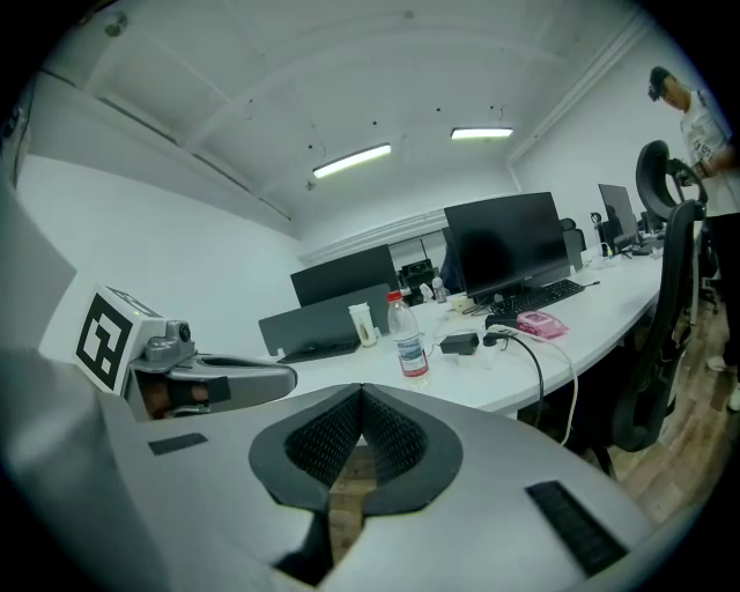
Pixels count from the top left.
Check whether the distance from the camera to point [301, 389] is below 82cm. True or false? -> True
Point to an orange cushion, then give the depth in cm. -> Not visible
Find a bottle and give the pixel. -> [406, 337]
